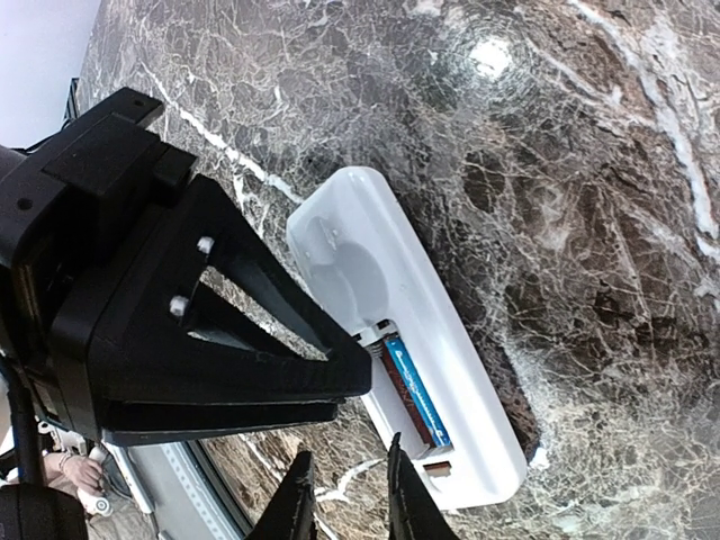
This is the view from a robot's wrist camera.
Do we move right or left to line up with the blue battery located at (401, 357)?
right
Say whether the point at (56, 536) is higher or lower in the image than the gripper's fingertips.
lower
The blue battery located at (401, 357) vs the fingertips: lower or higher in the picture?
higher
